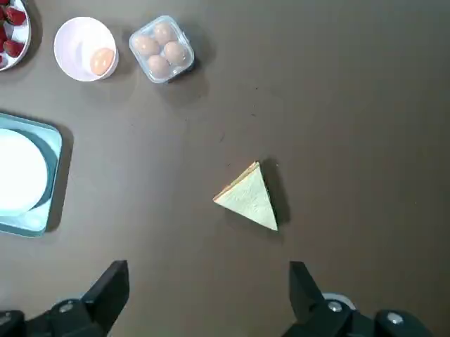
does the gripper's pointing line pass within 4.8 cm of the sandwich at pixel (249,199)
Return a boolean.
False

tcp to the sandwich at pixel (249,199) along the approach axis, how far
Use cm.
Approx. 39 cm.

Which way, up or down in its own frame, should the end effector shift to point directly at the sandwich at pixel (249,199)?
Down.

